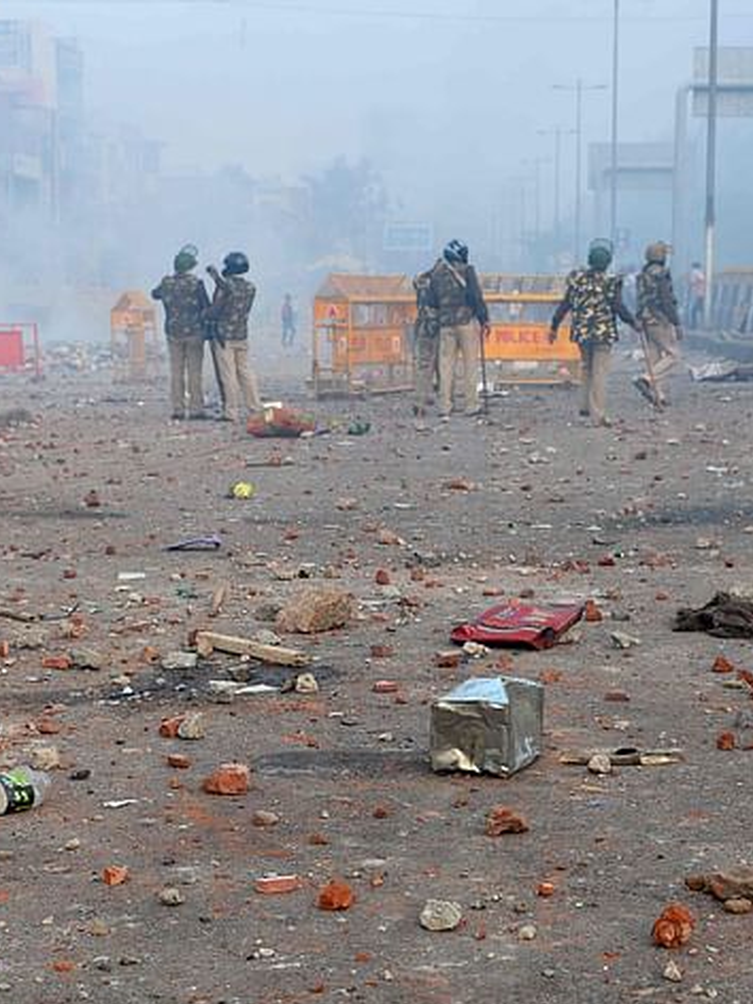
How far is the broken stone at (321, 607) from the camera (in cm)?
687.1
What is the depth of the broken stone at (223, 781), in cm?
473.8
